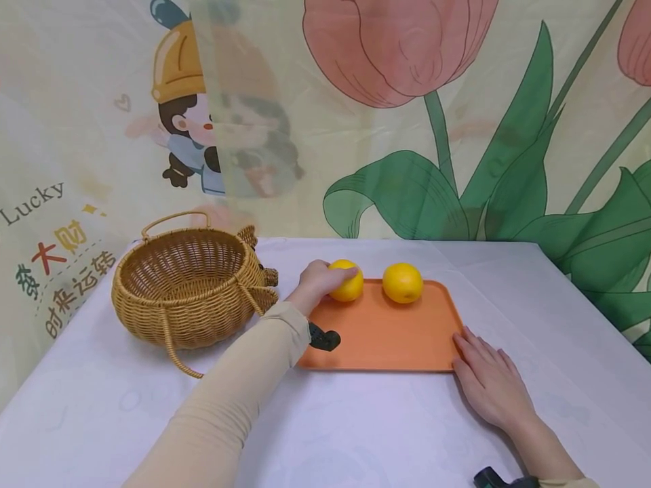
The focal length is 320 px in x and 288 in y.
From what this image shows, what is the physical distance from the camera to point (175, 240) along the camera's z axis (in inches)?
23.82

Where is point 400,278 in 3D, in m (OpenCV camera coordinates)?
(0.140, 0.071, 0.600)

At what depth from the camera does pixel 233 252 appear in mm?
643

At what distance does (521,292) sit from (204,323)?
23.81 inches

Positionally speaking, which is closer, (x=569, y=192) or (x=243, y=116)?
(x=243, y=116)

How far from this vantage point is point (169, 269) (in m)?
0.629

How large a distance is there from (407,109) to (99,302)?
68.6 cm

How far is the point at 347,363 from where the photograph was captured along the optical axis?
51.1 centimetres

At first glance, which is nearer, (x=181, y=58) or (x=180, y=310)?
(x=180, y=310)

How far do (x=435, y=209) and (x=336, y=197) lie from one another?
0.240 metres

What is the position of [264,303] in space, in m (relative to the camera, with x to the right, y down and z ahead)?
(-0.094, 0.102, 0.489)

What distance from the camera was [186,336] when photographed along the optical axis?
1.522 ft

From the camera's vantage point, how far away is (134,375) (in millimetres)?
491

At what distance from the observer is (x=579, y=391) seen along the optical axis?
0.490 meters

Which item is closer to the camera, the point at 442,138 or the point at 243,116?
the point at 243,116

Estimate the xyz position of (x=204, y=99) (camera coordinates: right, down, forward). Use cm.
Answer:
(-20.8, -27.5, 54.8)

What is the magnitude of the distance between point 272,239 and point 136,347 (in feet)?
1.219

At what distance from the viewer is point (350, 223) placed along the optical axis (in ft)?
2.457

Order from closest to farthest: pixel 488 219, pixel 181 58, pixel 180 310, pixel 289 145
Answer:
pixel 180 310, pixel 181 58, pixel 289 145, pixel 488 219

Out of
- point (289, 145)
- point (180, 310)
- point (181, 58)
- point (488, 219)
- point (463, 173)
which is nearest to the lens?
point (180, 310)

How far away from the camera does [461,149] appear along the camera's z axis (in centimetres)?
64.6

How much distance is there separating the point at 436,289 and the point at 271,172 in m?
0.428

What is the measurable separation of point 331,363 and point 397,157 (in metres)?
0.442
